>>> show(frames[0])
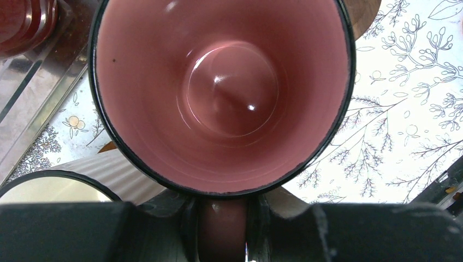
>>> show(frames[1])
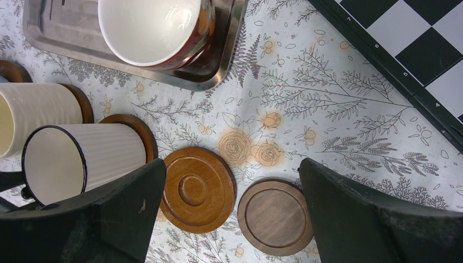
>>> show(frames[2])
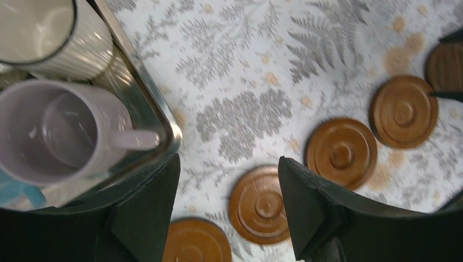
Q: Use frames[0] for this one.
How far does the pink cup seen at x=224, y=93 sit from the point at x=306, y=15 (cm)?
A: 6.3cm
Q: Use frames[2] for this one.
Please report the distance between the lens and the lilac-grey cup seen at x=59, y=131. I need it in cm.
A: 27.7cm
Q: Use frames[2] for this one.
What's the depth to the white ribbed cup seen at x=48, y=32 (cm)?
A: 26.6cm
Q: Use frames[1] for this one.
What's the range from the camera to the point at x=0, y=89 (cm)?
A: 26.4cm
